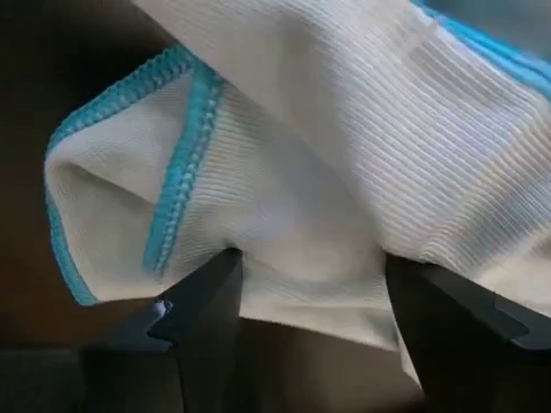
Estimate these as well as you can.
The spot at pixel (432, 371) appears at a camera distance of 8.1 cm.
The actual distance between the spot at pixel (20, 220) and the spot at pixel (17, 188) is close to 1.3 cm.
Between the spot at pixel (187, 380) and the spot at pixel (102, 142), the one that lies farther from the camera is the spot at pixel (102, 142).
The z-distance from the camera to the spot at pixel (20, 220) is 12.1 cm.
